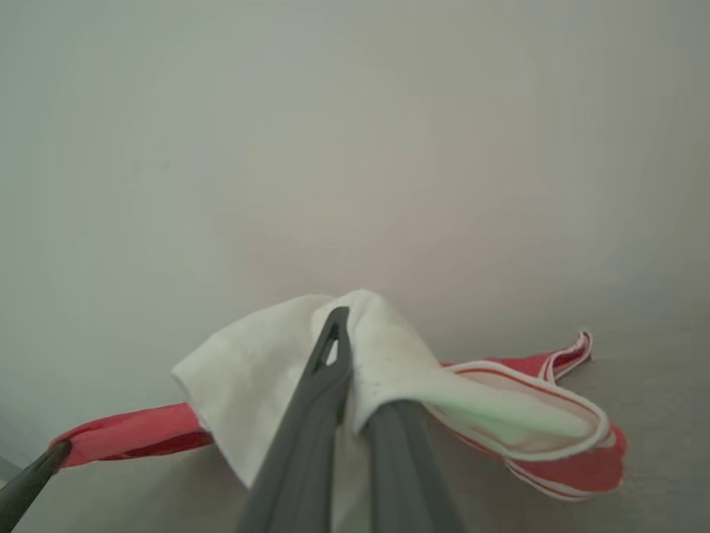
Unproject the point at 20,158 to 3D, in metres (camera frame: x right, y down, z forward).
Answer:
(-0.422, -0.137, 0.445)

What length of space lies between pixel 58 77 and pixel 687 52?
605 millimetres

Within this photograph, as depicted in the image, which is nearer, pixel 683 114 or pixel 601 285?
pixel 683 114

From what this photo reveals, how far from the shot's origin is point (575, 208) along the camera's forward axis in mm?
380

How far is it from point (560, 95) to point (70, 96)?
0.507 meters

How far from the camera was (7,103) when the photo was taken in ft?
1.351

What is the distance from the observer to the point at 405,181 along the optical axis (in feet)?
1.305

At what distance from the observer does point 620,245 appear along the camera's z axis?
0.394 metres

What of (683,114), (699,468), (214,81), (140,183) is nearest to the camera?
(699,468)

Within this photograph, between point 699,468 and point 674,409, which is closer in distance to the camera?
point 699,468

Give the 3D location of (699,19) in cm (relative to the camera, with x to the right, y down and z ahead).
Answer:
(26.8, -19.2, 26.5)

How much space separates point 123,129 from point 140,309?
26.7 centimetres

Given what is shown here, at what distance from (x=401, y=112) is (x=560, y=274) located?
10.30 inches

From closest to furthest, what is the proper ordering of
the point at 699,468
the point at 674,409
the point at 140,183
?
the point at 699,468 < the point at 674,409 < the point at 140,183

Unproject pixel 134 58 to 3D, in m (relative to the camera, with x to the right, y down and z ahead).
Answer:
(-0.228, -0.215, 0.368)

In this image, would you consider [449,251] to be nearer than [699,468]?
No

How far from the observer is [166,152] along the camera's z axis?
0.421m

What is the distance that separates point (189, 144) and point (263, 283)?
19.3cm

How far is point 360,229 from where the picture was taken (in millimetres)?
437

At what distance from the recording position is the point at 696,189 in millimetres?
344

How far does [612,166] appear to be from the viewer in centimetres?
34.8

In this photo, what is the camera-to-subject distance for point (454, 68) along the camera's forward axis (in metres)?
0.324

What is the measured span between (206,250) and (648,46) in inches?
19.92
